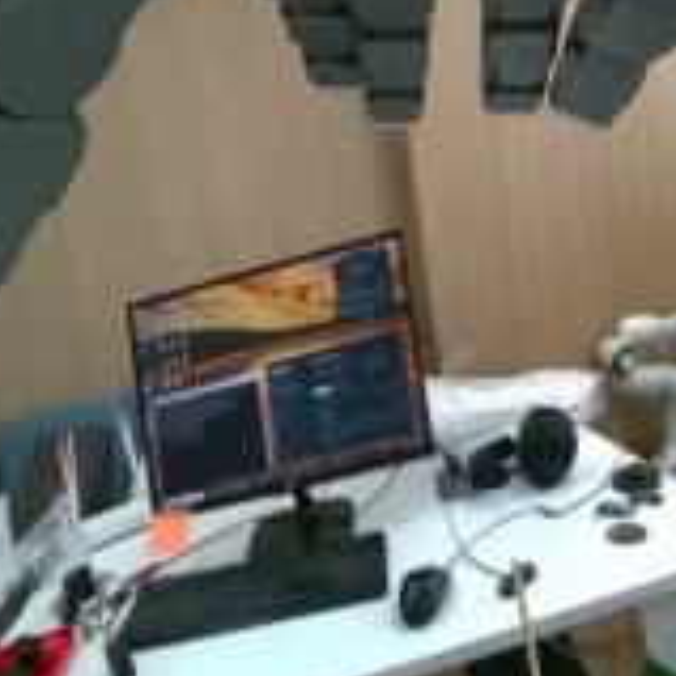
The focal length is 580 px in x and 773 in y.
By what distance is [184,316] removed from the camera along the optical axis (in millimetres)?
1085

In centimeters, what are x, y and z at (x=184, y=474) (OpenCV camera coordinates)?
(-28.1, 18.8, 108.0)

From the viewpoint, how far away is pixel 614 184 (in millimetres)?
2620

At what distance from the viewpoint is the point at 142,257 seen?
2628 mm

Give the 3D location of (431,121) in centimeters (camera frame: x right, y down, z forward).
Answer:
(40.6, -71.1, 251.0)

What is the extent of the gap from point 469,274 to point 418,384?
1574mm

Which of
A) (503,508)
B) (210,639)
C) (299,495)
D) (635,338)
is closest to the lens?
(210,639)

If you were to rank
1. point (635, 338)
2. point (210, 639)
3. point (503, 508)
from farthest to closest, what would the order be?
point (635, 338) → point (503, 508) → point (210, 639)

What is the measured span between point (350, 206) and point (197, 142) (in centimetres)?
72.7

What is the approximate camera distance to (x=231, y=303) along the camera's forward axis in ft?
3.538

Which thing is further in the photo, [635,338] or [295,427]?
[635,338]

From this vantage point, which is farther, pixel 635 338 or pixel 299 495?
pixel 635 338

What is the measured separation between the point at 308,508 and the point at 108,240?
1.850 metres

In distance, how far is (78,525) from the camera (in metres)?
1.141

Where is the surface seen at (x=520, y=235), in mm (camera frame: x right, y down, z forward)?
(808, -341, 2556)

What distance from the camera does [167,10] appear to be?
258.3cm

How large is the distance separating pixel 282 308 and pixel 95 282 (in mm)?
1837

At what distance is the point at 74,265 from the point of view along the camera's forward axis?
102.48 inches

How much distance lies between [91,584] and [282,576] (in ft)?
1.217

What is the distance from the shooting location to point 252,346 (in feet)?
3.521

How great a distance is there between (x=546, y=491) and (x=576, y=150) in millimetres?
1905

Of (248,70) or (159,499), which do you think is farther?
(248,70)

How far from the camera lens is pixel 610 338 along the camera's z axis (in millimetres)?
2583
